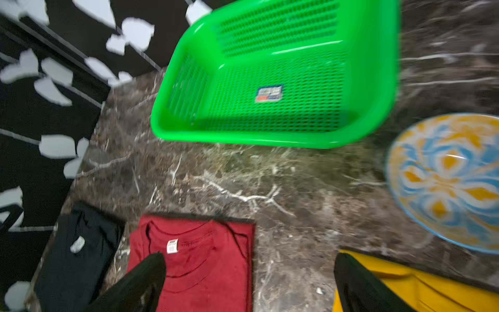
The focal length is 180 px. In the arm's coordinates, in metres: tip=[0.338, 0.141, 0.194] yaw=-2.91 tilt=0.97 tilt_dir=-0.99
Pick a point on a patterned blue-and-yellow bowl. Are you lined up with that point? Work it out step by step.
Patterned blue-and-yellow bowl: pixel (445, 184)
Going straight down, the gripper lands at: (305, 250)
Offset right in the picture ≈ 0.164 m
Offset up in the picture ≈ 0.066 m
Picture right, in the arm's axes = (cos(yaw), sin(yaw)) = (cos(-2.91), sin(-2.91)) = (-0.973, -0.230)
Picture up, in the arm's axes = (-sin(yaw), cos(yaw)) = (0.230, -0.973)
Move = offset right * picture right + offset up * picture up = 0.164 * (-0.973, -0.230) + 0.066 * (0.230, -0.973) = (-0.144, -0.102) m
Goal = tip + move = (0.338, 0.141) + (-0.144, -0.102) = (0.194, 0.039) m
Length of the move = sqrt((-0.144)^2 + (-0.102)^2) = 0.176 m
Lined up (within 0.02 m)? 0.176 >= 0.02, so no
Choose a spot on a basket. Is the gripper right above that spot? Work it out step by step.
Basket: pixel (270, 137)
Going straight down, the gripper lands at: (305, 250)
Offset right in the picture ≈ -0.012 m
Offset up in the picture ≈ 0.121 m
Picture right, in the arm's axes = (cos(yaw), sin(yaw)) = (cos(-2.91), sin(-2.91)) = (-0.973, -0.230)
Picture up, in the arm's axes = (-sin(yaw), cos(yaw)) = (0.230, -0.973)
Move = offset right * picture right + offset up * picture up = -0.012 * (-0.973, -0.230) + 0.121 * (0.230, -0.973) = (0.040, -0.115) m
Goal = tip + move = (0.338, 0.141) + (0.040, -0.115) = (0.378, 0.026) m
Length of the move = sqrt(0.040^2 + (-0.115)^2) = 0.122 m
Lined up (within 0.02 m)? 0.122 >= 0.02, so no
